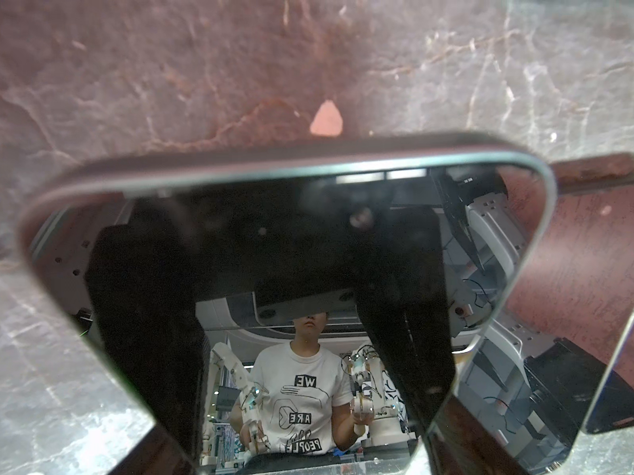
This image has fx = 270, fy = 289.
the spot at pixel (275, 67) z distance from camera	0.066 m
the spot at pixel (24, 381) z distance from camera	0.084 m
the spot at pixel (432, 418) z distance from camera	0.070 m
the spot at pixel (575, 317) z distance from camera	0.113 m
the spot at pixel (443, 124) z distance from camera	0.078 m
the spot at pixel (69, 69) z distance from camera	0.059 m
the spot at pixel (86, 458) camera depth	0.098 m
